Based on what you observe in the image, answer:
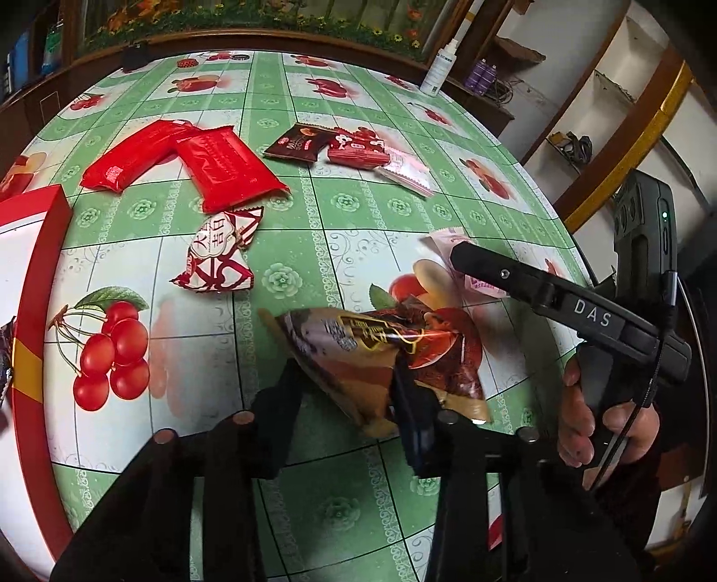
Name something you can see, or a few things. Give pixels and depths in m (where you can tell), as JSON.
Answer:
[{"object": "red box", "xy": [36, 286]}, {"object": "brown snack packet", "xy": [376, 357], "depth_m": 0.106}]

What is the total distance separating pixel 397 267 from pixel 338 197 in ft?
0.236

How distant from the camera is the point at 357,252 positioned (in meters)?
0.179

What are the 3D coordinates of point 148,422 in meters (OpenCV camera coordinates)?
(-0.090, 0.059, 0.092)

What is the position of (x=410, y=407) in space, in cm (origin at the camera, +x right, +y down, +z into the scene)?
(2.2, 3.8, 8.4)

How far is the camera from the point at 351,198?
0.674 ft

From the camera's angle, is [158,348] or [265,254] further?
[265,254]

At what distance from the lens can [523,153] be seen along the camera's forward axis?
123.8 centimetres

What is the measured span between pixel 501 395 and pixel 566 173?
4.669 ft

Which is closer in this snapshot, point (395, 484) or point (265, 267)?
point (395, 484)

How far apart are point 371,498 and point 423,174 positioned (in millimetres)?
258

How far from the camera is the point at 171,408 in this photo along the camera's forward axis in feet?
0.329

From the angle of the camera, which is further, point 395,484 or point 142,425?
point 395,484

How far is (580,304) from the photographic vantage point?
3.52 inches

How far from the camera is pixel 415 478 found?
0.116m

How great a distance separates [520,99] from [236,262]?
6.205 ft

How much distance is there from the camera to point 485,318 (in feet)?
0.613

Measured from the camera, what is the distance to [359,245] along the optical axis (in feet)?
0.601
